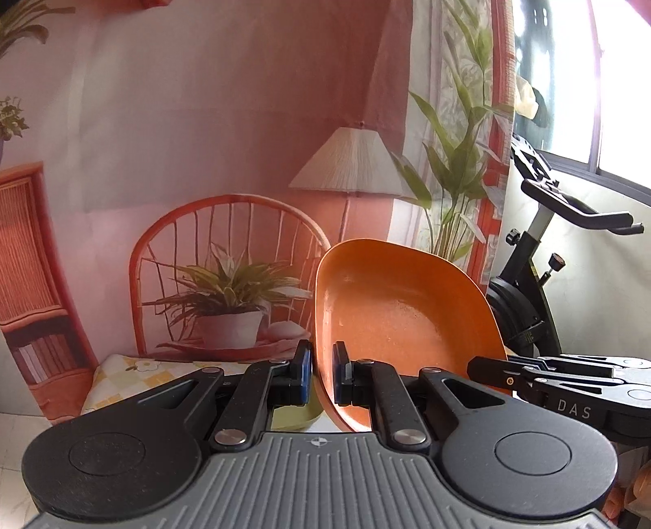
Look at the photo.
Q: checking depth order, the orange rounded-square plastic bowl seen at x=399, y=313 or the point at x=279, y=125 nearer the camera?
A: The orange rounded-square plastic bowl seen at x=399, y=313.
Q: If I'm looking through this camera, how far away is the point at x=531, y=348?
A: 78.2 cm.
Q: Not the pixel distance, the real one: how far is the orange rounded-square plastic bowl seen at x=399, y=313 from the point at x=103, y=235?
A: 48.8 cm.
Q: Give me the range from the camera to the point at x=352, y=283.
A: 21.3 cm.
Q: Could you estimate how far the point at x=103, y=235 is from the camera?
A: 42.5 cm.
